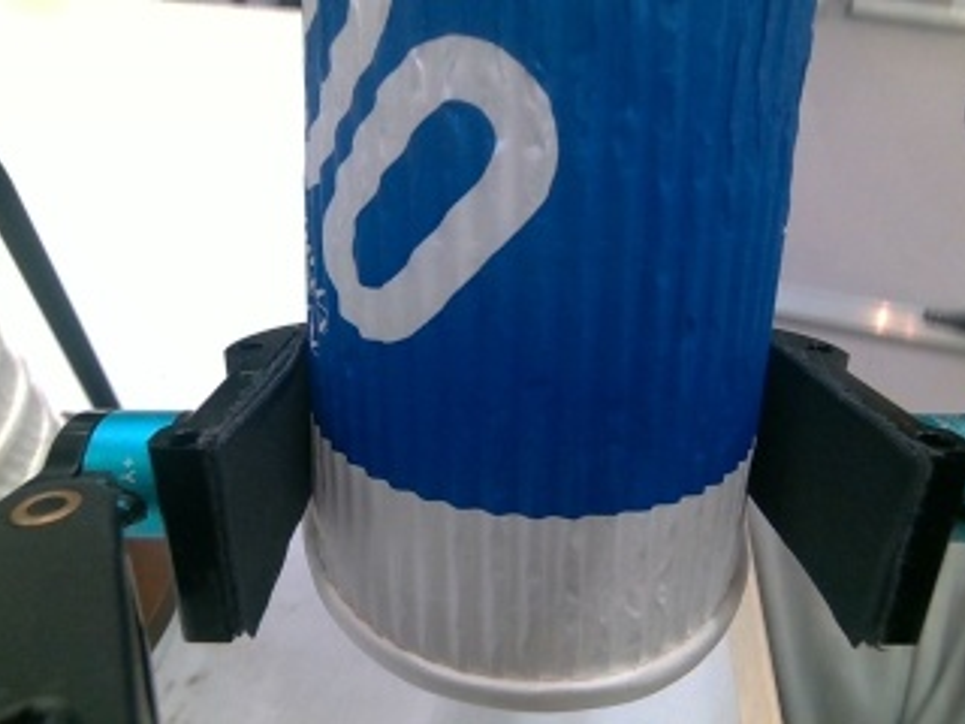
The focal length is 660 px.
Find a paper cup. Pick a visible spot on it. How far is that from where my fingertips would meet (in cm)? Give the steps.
Where the fingertips would meet: pixel (523, 404), depth ≈ 11.4 cm
Paper cup: pixel (550, 140), depth ≈ 5.5 cm
Ahead = object depth - fingertip depth = 5.5 - 11.4 = -5.9 cm
Right of the fingertips ≈ -0.3 cm
Down from the fingertips ≈ -2.6 cm
Total distance = √(ahead² + right² + down²) = √((-5.9)² + (-0.3)² + (-2.6)²) = 6.5 cm
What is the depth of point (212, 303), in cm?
27.1
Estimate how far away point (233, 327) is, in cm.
26.1
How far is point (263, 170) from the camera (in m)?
0.34
